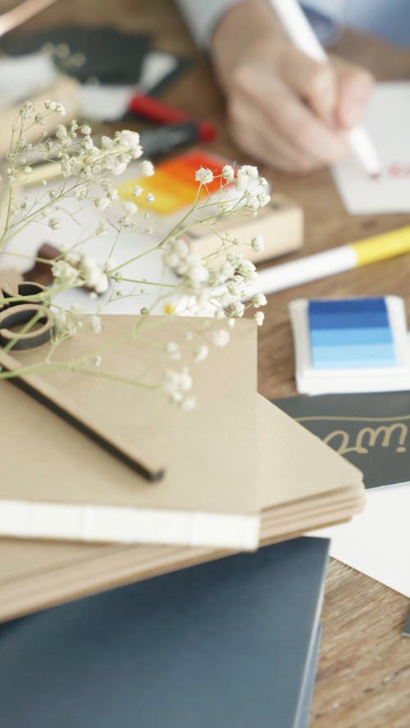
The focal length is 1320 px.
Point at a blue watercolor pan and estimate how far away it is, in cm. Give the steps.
Location: (350, 334)
Endpoints: (308, 326), (394, 341)
Size in the image = √((394 − 308)² + (341 − 326)²) = 87 px
True size ≈ 4.4 cm
Distance from the camera = focal length × true size ÷ size in the image = 1320 × 4.4 ÷ 87 = 66.8 cm
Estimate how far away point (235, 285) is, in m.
0.53
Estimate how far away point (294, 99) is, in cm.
87.9
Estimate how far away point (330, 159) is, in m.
0.85
